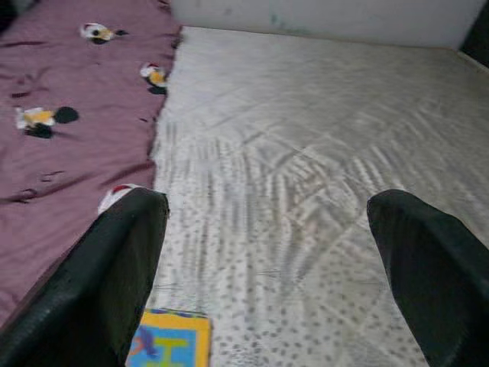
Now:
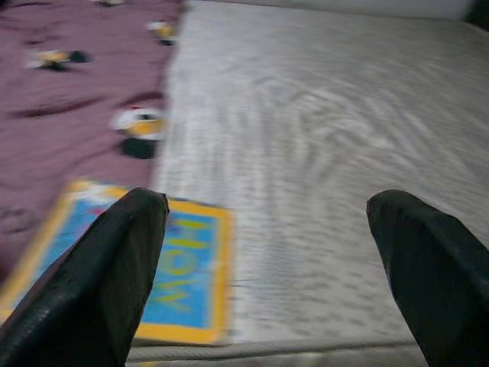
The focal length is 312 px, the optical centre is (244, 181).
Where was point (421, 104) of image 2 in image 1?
[409, 166]
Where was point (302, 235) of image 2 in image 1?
[278, 348]
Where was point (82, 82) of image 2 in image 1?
[69, 153]
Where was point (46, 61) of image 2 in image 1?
[32, 123]
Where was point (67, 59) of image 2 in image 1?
[54, 119]
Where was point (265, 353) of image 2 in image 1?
out of view
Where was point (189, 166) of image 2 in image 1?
[172, 258]
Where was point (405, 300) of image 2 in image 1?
on the gripper
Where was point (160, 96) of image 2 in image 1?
[148, 166]
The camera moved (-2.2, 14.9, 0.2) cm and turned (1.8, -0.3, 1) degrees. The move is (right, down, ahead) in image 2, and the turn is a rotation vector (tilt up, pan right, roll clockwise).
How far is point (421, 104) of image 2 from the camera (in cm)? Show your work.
In image 1: (409, 166)
Lens distortion: small
Corrected for the turn = (409, 166) rotated by (-1.8, 0.3, -1) degrees = (411, 173)
Parallax in y = 173 − 104 = 69 px
Pixels from centre = 173 − 181 = -8 px
Depth = (focal length × move down − pixels from centre × move ahead) ÷ parallax = (312 × 14.9 − (-8) × 0.2) ÷ 69 = (4648.8 − (-1.6)) ÷ 69 = 4650.4 ÷ 69 = 67.4 cm
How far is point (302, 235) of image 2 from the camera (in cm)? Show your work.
In image 1: (278, 348)
Lens distortion: small
Corrected for the turn = (278, 348) rotated by (-1.8, 0.3, -1) degrees = (283, 360)
Parallax in y = 360 − 235 = 125 px
Pixels from centre = 360 − 181 = 179 px
Depth = (focal length × move down − pixels from centre × move ahead) ÷ parallax = (312 × 14.9 − 179 × 0.2) ÷ 125 = (4648.8 − 35.8) ÷ 125 = 4613 ÷ 125 = 36.9 cm
